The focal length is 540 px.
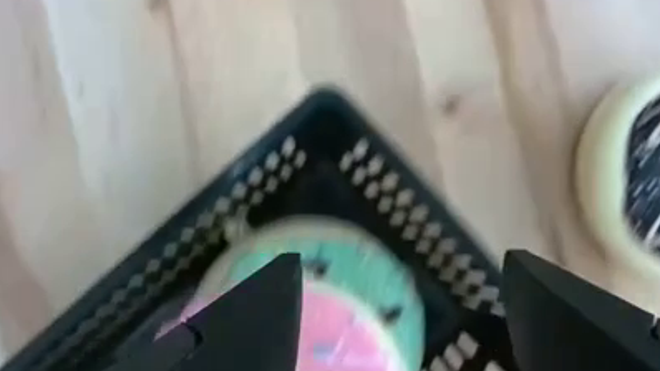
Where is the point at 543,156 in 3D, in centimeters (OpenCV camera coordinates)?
(8.4, -1.1, 20.8)

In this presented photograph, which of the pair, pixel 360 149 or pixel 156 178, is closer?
pixel 360 149

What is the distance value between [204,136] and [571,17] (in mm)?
150

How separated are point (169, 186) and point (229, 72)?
49mm

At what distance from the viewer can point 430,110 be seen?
0.21m

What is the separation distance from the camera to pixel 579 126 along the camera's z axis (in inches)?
8.18

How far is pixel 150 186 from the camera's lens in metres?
0.21

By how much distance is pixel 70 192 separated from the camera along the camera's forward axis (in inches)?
8.15

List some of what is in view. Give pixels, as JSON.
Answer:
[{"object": "black wire basket", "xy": [193, 252]}]

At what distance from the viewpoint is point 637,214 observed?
0.585ft

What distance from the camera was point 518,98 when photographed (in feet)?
0.68

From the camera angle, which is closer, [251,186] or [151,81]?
[251,186]

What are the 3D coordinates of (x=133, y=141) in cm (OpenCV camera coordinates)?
(-7.3, -1.6, 20.7)

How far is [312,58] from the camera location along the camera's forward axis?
0.681 ft

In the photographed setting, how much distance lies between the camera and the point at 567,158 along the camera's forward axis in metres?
0.21

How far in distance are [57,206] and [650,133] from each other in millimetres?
216

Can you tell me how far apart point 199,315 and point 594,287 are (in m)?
0.06

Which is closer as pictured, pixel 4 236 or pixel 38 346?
pixel 38 346
